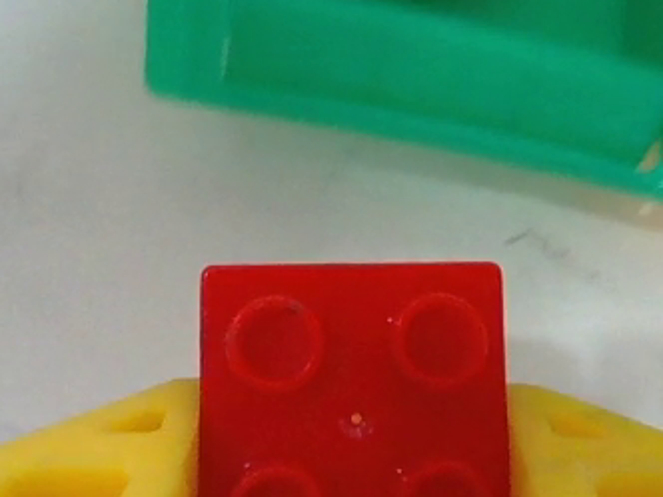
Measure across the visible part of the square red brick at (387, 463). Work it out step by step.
Physical size ≈ 3.2 cm
Edge pixels: (198, 463), (510, 463)
Size in the image = 510 - 198 = 312 px
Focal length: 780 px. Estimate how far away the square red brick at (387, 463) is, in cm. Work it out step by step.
Depth = focal length * physical size / size in the image = 780 * 3.2 / 312 = 8.0 cm
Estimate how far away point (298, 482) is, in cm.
7.7
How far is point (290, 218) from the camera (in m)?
0.184
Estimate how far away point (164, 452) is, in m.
0.075
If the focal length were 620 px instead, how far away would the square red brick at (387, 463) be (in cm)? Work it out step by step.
Depth = focal length * physical size / size in the image = 620 * 3.2 / 312 = 6.4 cm
